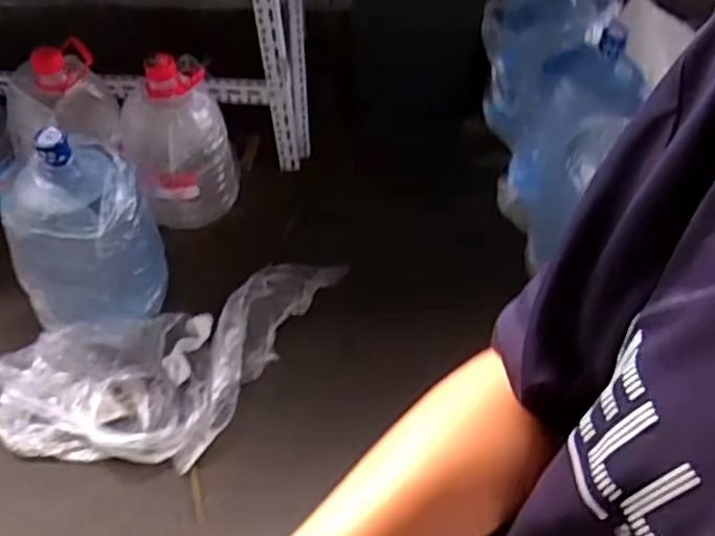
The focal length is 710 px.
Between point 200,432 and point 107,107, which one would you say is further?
point 107,107

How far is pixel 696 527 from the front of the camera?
0.240m

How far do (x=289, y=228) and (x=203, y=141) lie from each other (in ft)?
1.350

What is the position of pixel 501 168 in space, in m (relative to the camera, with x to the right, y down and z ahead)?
(0.388, -0.271, 1.904)

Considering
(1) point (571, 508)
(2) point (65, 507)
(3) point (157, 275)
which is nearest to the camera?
(1) point (571, 508)

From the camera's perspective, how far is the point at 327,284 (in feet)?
5.563

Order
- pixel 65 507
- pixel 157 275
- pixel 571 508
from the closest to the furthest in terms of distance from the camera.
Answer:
pixel 571 508 < pixel 65 507 < pixel 157 275

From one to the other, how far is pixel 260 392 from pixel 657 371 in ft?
4.281

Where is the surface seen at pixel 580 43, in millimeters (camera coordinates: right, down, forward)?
(519, -525, 1638)

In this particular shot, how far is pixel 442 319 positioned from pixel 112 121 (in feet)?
2.939

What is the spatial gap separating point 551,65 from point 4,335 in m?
1.382

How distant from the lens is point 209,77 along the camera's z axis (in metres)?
1.646

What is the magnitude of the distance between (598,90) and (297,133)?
75.1 cm

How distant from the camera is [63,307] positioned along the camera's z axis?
1458 mm

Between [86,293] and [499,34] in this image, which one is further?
[499,34]

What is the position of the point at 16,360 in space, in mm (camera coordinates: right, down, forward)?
(-706, 190, 1483)

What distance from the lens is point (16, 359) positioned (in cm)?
148.3

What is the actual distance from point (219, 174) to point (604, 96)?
89.5 cm

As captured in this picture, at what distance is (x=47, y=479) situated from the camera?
1418mm

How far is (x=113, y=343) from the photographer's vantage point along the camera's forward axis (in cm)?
153.9

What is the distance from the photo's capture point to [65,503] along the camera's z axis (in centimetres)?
138.2

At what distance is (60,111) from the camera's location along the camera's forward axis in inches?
61.26

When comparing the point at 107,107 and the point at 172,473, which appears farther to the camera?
the point at 107,107
